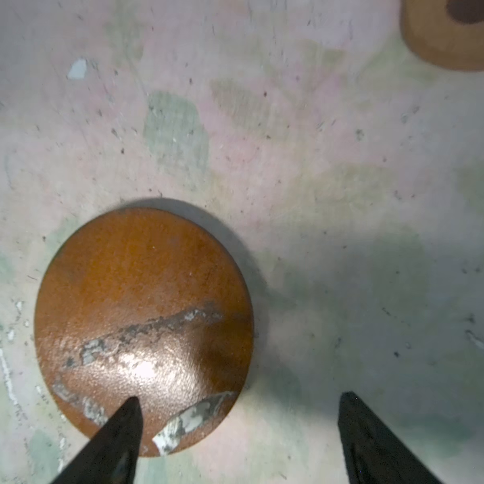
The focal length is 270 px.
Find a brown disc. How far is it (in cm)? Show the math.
Location: (143, 308)
Endpoints: (38, 292), (248, 367)
Apparent span = √((248 - 38)² + (367 - 292)²) = 223 px
Actual span ≈ 11.1 cm
Distance = focal length · actual span / apparent span = 270 · 11.1 / 223 = 13.4 cm
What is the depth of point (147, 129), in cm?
14.5
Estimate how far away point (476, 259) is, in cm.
11.9
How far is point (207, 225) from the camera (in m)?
0.14
